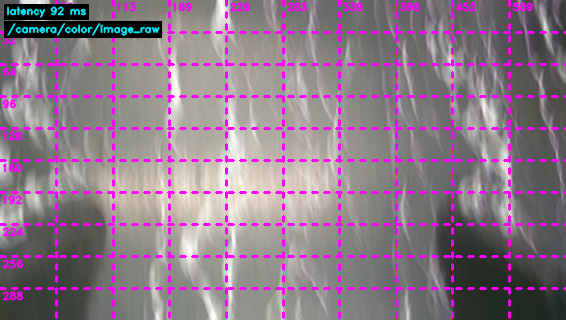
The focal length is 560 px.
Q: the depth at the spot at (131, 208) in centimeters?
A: 34.7
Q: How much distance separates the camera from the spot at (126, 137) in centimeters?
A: 35.4
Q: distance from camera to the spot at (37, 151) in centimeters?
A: 33.4
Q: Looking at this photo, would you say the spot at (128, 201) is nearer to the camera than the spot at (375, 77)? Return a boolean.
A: True
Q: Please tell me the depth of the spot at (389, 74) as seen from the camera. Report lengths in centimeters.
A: 43.1
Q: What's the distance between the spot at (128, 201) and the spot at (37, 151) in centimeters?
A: 6.2
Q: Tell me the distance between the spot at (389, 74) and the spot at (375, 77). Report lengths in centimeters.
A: 1.3
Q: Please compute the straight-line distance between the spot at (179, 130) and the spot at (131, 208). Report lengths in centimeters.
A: 5.9
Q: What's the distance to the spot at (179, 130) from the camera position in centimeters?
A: 36.6
